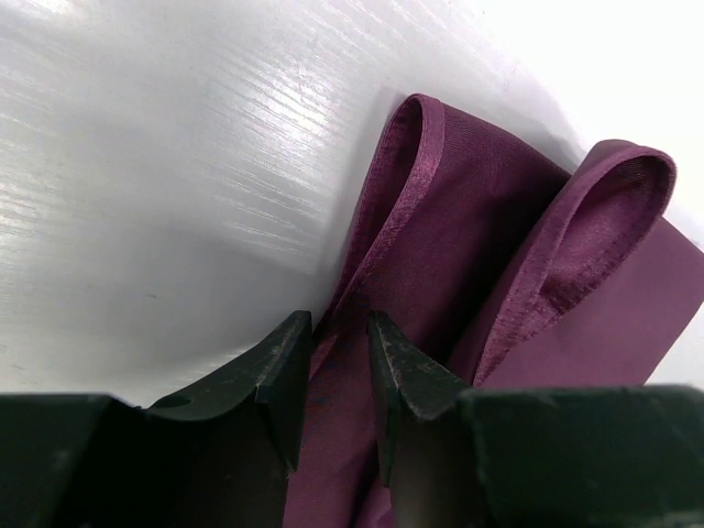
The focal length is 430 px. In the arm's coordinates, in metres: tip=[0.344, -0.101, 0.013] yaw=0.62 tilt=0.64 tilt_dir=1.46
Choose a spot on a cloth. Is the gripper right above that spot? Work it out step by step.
Cloth: at (531, 275)
Going straight down, the gripper lands at: (338, 317)
Offset right in the picture ≈ 0.071 m
Offset up in the picture ≈ 0.008 m
Picture right, in the arm's axes = (cos(yaw), sin(yaw)) = (cos(0.62), sin(0.62)) = (0.814, 0.581)
Picture up, in the arm's axes = (-sin(yaw), cos(yaw)) = (-0.581, 0.814)
Move = offset right × picture right + offset up × picture up = 0.071 × (0.814, 0.581) + 0.008 × (-0.581, 0.814) = (0.053, 0.048) m
Goal = tip + move = (0.344, -0.101) + (0.053, 0.048) = (0.397, -0.053) m
Length of the move = √(0.053² + 0.048²) = 0.072 m
Lined up (within 0.02 m)? 0.072 ≥ 0.02, so no
